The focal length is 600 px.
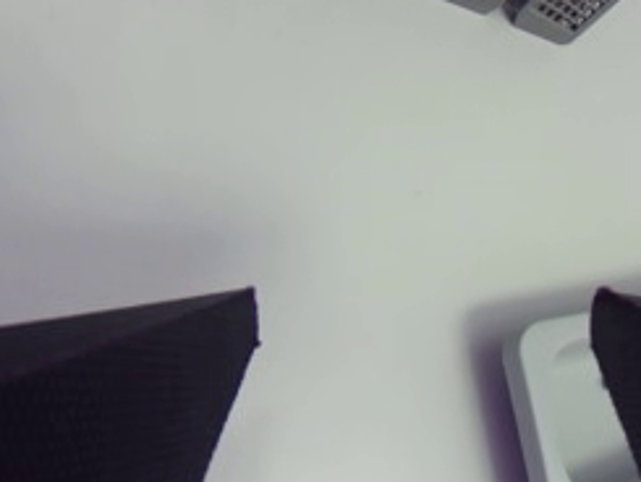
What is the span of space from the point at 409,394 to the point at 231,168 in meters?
0.114

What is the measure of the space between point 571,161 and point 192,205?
20.8 centimetres

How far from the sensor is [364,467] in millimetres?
215

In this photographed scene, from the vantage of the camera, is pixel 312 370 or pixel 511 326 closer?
pixel 312 370

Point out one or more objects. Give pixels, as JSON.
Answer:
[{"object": "drawer organizer", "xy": [550, 407]}]

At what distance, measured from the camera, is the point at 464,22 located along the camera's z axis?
1.042ft

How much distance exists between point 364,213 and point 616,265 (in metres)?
0.147

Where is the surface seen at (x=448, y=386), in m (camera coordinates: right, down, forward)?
(0.051, 0.061, 0.238)

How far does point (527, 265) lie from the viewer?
0.272 m

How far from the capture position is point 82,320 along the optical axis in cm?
7.1

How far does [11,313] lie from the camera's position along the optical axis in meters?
0.191

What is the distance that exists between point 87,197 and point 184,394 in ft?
0.501

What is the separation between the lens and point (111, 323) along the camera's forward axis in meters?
0.072

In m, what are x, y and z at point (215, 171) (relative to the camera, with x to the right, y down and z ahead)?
(-0.042, -0.027, 0.236)

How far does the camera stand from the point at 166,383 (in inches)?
3.05

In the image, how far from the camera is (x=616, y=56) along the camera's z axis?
1.191 feet

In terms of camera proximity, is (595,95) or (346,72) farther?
(595,95)

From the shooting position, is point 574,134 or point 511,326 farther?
point 574,134
